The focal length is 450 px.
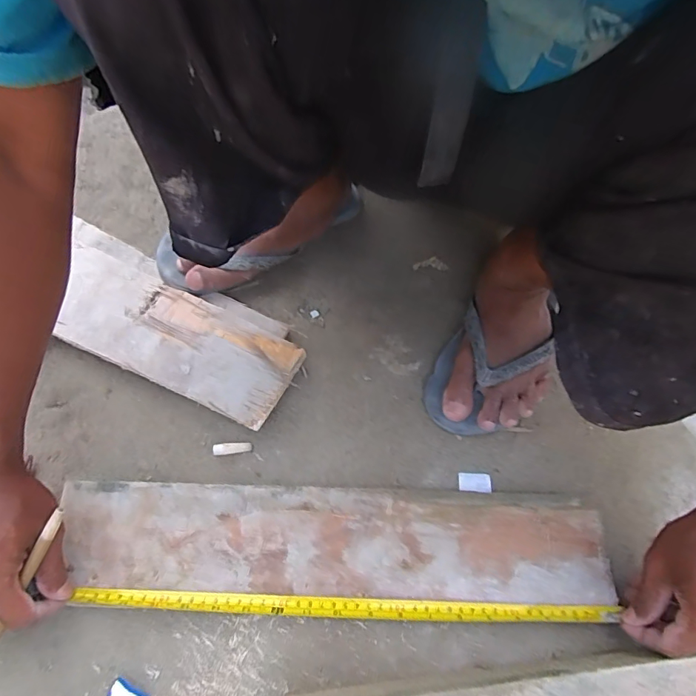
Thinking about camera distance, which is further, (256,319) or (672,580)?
(256,319)

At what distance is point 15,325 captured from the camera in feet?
1.02

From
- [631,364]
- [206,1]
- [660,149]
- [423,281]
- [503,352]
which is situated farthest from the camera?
[423,281]

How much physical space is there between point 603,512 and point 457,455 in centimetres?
14.2

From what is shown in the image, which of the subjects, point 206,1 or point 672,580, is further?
point 672,580

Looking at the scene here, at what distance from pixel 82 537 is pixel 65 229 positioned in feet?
0.86

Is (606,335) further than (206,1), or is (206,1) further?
(606,335)

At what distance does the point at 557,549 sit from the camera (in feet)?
1.29

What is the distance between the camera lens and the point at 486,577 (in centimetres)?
38.6

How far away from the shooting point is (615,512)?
415 mm

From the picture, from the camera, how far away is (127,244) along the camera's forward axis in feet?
1.73

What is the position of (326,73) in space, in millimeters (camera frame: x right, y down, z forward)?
(-10, -131, 220)

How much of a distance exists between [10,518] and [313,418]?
0.25m

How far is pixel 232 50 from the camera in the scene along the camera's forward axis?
0.19 meters

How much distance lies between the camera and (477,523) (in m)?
0.41

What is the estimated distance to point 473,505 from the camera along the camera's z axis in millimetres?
417

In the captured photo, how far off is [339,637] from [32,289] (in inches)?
14.22

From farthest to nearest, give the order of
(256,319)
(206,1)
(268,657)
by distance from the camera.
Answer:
(256,319), (268,657), (206,1)

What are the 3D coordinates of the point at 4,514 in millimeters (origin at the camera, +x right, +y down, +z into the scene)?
(-248, 121, 318)

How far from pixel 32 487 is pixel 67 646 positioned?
0.477 feet

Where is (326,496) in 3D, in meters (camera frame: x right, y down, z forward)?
(-0.020, 0.140, 0.413)

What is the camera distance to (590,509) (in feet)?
1.35

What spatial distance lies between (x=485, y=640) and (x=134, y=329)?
1.470 feet
